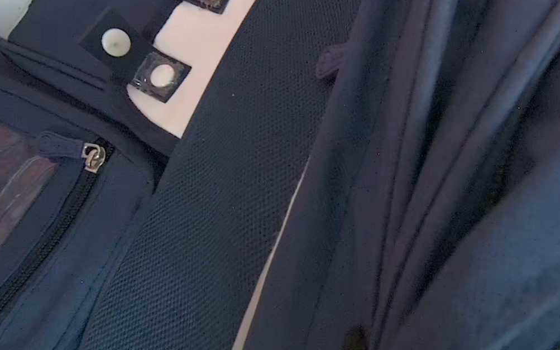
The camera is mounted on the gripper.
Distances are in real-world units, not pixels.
Going straight from pixel (x=268, y=94) to pixel (x=183, y=124) covers 10.9 cm.
Pixel (x=10, y=108) sits 27.2 cm from the camera.
Comparing pixel (x=180, y=219) with pixel (x=97, y=166), the object at greater depth is pixel (x=97, y=166).
